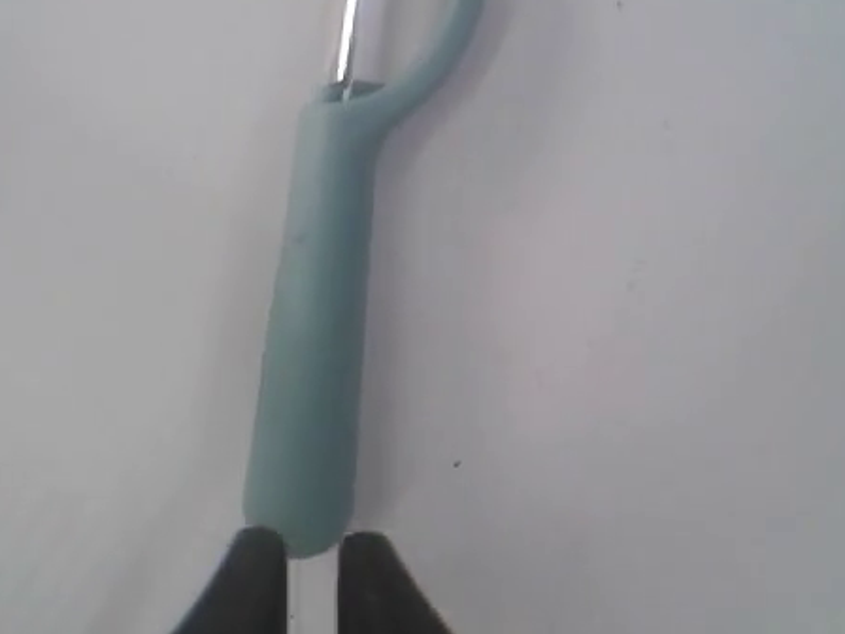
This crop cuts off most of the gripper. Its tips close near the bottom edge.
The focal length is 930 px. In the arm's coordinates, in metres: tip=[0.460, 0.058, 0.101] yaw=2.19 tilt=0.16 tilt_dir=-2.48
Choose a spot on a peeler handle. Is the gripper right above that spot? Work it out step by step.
Peeler handle: at (315, 361)
Spot straight below the gripper: (306, 434)
Gap right in the image ≈ 0.002 m
Gap up in the image ≈ 0.016 m
Image right, in the arm's axes = (cos(yaw), sin(yaw)) = (cos(2.19), sin(2.19)) = (-0.580, 0.814)
Image up, in the arm's axes = (-sin(yaw), cos(yaw)) = (-0.814, -0.580)
Move = gap right × image right + gap up × image up = 0.002 × (-0.580, 0.814) + 0.016 × (-0.814, -0.580) = (-0.014, -0.008) m
Target = tip + move = (0.460, 0.058) + (-0.014, -0.008) = (0.446, 0.050) m
Length of the move = √((-0.014)² + (-0.008)²) = 0.016 m
Lined up (within 0.02 m)? 0.016 < 0.02, so yes
